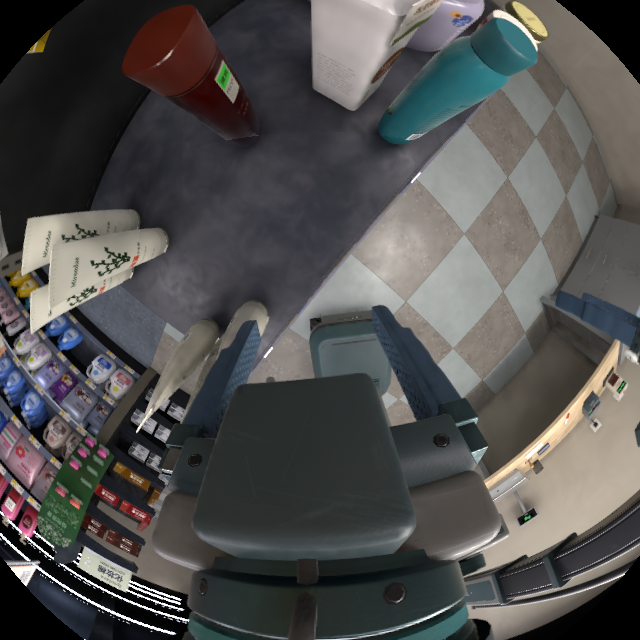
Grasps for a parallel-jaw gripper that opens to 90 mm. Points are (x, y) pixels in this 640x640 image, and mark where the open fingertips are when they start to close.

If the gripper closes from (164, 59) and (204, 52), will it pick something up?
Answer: No

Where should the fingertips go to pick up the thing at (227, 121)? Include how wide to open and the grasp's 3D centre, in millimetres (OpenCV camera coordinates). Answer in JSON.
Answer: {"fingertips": [[135, 82], [231, 57]], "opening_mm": 68, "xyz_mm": [-82, -146, 64]}

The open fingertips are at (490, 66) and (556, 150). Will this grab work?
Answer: No

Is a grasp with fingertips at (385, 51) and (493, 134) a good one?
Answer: No

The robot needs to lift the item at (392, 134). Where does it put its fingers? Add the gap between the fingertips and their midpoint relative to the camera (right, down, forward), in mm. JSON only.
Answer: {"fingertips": [[446, 27], [514, 97]], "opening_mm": 59, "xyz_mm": [96, -152, 54]}

